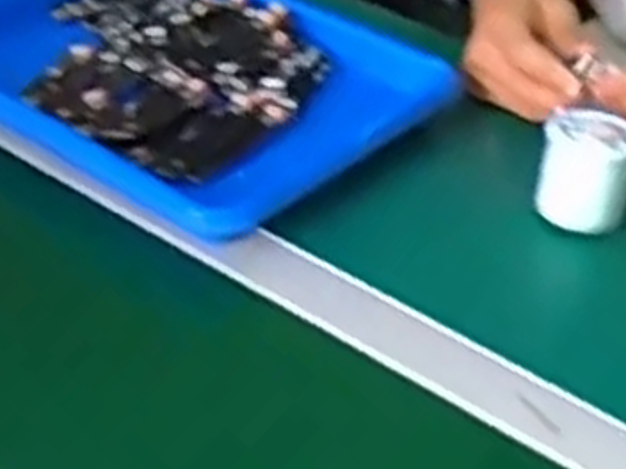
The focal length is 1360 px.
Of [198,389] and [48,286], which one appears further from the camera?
[198,389]

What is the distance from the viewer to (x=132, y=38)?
3.273ft

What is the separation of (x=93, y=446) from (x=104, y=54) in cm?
61.8

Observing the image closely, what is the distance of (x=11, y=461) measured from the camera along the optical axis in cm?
143.9

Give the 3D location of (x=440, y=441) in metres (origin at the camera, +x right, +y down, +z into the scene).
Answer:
(0.138, 0.226, 1.495)

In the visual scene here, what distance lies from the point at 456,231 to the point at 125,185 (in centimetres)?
20.8

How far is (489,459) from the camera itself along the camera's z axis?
5.018 ft

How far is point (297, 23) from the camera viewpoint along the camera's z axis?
0.996m

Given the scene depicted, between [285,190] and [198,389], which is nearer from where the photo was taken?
[285,190]

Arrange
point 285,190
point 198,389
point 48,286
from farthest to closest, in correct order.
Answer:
point 198,389, point 48,286, point 285,190

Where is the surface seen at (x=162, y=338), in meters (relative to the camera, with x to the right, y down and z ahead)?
(-0.152, 0.105, 1.376)

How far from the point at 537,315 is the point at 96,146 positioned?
304mm

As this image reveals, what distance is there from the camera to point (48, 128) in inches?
35.70

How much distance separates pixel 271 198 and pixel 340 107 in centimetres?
14.8

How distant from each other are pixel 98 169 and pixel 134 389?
60.0cm

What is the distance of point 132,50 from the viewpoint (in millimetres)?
983

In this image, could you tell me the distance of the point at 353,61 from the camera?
0.997 meters

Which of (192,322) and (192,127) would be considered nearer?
(192,127)

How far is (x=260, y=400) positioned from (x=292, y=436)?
2.41 inches

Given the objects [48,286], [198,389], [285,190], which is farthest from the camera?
[198,389]

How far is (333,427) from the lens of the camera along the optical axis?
4.850 feet

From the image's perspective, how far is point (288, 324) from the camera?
55.73 inches

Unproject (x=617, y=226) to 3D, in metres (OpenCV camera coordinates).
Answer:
(0.193, -0.005, 0.867)
